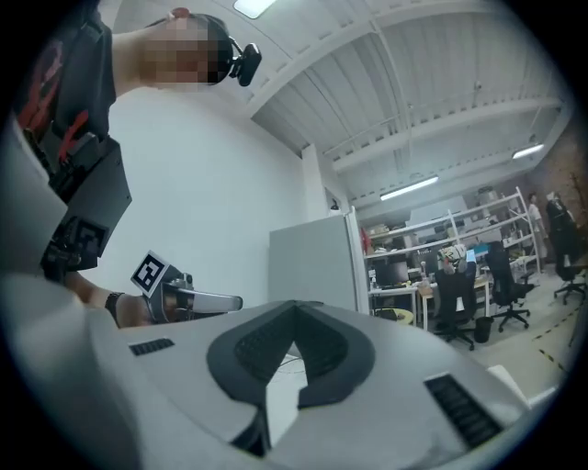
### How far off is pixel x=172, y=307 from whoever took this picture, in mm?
159 mm

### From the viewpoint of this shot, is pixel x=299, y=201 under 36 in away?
no

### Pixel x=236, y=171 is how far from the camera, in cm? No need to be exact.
98 cm

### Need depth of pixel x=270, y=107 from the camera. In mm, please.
1260 mm

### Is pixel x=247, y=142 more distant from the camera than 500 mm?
yes

